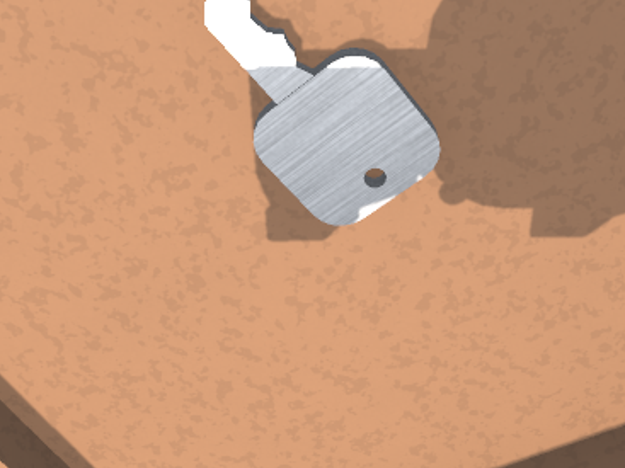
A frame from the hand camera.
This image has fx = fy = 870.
(1) The spot at pixel (433,0) is how far from the camera?
Solution: 14 centimeters.
(2) What depth does the camera see the tray at pixel (402,346) at?
Solution: 18 centimeters.
(3) Camera distance of the key at pixel (326,116)?
Solution: 15 centimeters.
